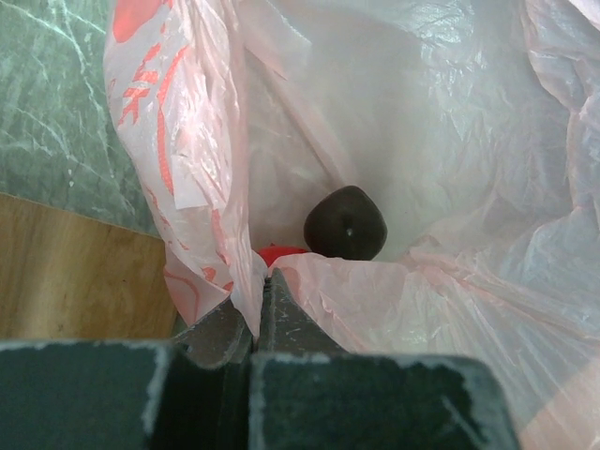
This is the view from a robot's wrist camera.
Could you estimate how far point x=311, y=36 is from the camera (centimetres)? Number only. 33.0
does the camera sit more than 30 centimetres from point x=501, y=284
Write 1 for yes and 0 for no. 0
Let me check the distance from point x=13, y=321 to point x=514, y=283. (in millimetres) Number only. 361
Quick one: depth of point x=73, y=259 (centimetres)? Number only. 32.0
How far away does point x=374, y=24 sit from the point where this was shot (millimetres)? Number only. 313
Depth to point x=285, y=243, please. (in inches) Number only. 13.5
